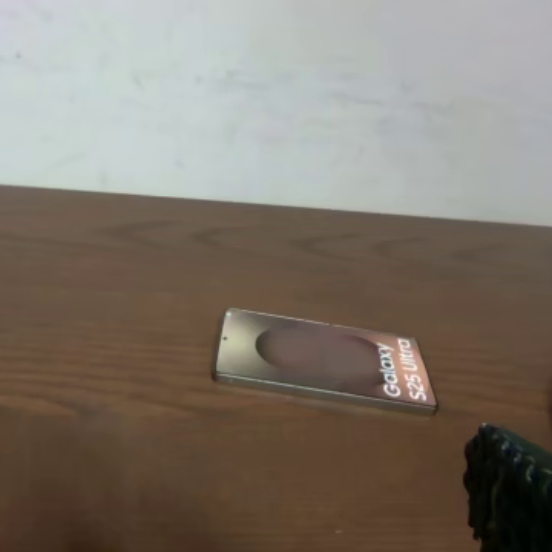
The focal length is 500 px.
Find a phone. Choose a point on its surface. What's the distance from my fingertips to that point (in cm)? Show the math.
Where the fingertips would meet: at (232, 452), depth ≈ 9.5 cm
Phone: at (289, 354), depth ≈ 37.1 cm
Forward = object depth − fingertip depth = 37.1 − 9.5 = 27.6 cm
Right of the fingertips ≈ 3.9 cm
Down from the fingertips ≈ 2.5 cm
Total distance = √(forward² + right² + down²) = √(27.6² + 3.9² + 2.5²) = 28.0 cm
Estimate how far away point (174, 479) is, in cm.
27.8
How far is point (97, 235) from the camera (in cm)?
50.0
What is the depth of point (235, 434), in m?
0.311
